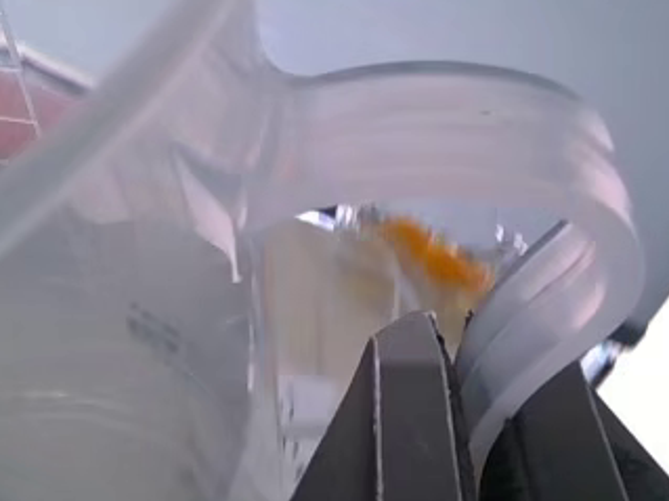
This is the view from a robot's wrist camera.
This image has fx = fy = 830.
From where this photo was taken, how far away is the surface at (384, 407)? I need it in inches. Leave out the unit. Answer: 2.8
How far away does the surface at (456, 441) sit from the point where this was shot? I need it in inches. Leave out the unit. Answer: 2.6
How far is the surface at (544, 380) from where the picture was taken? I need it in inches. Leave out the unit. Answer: 2.8
